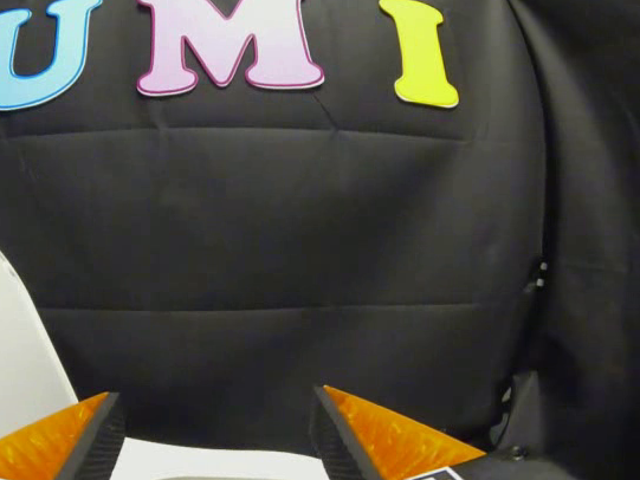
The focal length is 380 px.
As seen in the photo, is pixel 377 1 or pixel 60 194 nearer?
pixel 60 194

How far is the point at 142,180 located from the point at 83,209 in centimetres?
14.0

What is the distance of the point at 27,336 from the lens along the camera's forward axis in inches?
16.17

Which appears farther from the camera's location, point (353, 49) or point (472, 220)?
point (472, 220)

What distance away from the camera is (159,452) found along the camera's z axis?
0.489 m

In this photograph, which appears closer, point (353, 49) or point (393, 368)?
point (353, 49)

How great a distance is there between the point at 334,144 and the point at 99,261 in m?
0.545

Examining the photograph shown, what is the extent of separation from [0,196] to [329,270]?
72.0 centimetres

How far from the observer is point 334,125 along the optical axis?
0.747 m

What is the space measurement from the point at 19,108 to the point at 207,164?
44.4 centimetres

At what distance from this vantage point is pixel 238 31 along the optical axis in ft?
2.212

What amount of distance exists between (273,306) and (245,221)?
20.8 cm

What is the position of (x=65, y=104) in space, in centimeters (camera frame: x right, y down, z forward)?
(-49.6, -32.3, 59.9)

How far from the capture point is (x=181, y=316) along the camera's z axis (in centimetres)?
72.1

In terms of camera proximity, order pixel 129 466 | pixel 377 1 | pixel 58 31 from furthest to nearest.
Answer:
pixel 377 1
pixel 58 31
pixel 129 466

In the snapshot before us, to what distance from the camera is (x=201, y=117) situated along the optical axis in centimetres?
68.2

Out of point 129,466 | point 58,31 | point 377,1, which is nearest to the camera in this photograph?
point 129,466

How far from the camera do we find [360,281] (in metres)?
0.804

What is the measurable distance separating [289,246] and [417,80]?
1.688 feet

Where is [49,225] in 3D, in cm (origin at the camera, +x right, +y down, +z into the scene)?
(-53.4, -3.3, 62.1)

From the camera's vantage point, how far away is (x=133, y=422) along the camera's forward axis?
2.358 ft

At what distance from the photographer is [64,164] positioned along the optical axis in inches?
24.24

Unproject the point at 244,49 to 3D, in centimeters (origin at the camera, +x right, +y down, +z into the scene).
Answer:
(-13.1, -45.2, 68.4)
